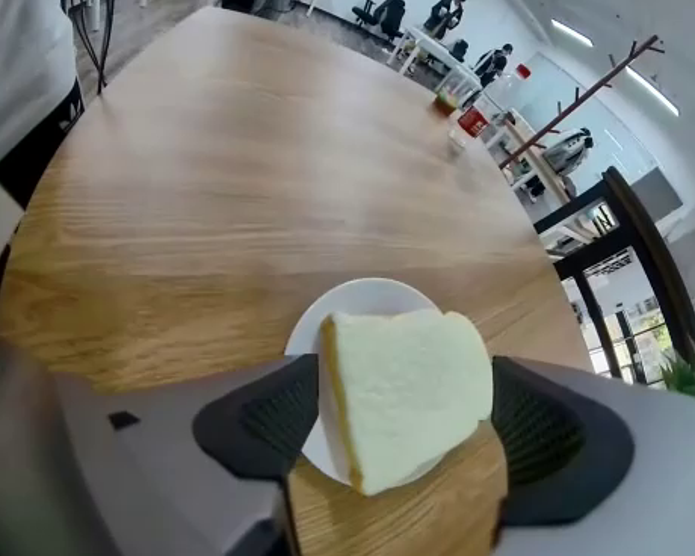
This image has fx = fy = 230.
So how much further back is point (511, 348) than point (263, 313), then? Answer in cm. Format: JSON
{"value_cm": 8.1}

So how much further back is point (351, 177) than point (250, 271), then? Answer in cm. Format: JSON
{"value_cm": 7.9}

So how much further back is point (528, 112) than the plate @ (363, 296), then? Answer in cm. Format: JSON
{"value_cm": 311.3}

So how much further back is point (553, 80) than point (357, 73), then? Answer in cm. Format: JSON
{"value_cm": 213.3}

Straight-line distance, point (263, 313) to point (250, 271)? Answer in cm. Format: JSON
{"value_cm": 3.2}

